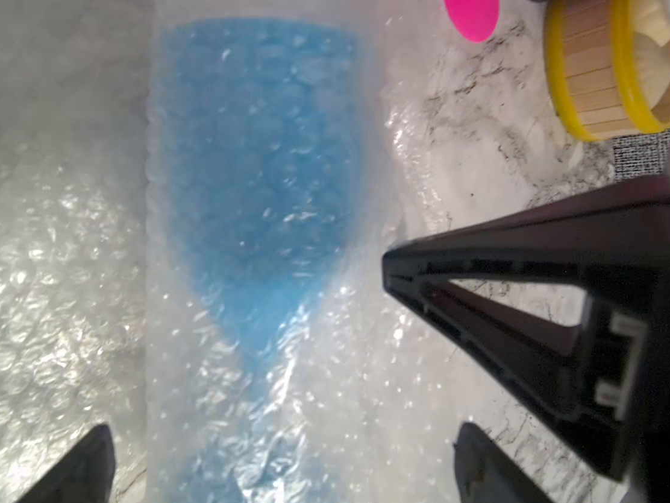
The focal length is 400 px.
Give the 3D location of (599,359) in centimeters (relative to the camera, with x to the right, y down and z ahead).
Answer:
(6.0, 2.3, 10.7)

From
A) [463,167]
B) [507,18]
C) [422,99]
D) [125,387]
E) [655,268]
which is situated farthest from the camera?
[507,18]

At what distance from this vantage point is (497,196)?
0.356 m

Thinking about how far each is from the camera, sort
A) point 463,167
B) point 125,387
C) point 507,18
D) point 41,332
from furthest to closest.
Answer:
point 507,18 > point 463,167 > point 125,387 > point 41,332

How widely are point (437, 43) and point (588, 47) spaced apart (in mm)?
165

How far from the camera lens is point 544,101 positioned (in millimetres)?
398

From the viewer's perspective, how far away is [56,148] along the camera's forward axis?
0.481 feet

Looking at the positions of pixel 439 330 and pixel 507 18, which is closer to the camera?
pixel 439 330

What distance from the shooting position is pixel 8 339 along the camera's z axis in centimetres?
14.3

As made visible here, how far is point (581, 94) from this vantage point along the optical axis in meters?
0.391

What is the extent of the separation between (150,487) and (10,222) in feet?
0.414

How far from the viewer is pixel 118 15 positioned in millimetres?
156

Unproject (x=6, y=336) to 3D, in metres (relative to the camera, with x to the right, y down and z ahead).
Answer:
(-0.128, 0.031, 0.143)

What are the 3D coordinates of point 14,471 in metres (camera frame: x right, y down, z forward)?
(-0.126, 0.081, 0.149)

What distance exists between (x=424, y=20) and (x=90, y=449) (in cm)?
30.1

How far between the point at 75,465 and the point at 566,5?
0.462 meters

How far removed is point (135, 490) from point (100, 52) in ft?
0.600

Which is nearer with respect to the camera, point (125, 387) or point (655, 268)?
point (655, 268)

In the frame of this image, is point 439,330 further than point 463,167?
No

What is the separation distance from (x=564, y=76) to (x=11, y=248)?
17.35 inches

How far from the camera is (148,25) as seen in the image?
165 millimetres

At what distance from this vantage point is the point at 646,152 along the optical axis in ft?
1.773

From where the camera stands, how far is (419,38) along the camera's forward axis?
0.925 ft
